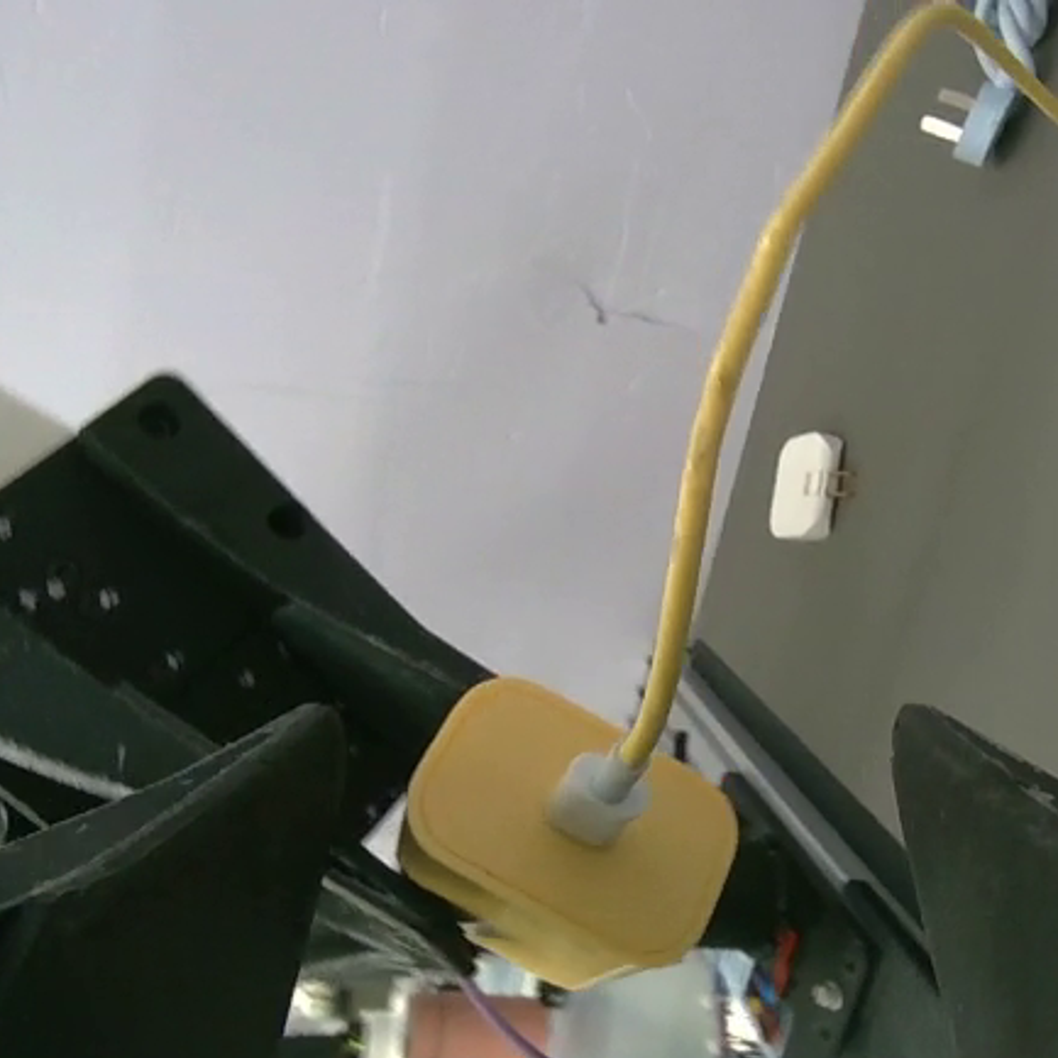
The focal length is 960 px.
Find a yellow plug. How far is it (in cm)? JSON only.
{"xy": [580, 915], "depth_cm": 12.2}
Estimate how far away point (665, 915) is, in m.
0.126
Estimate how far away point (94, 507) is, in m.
0.186
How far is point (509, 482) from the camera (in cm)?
76.9
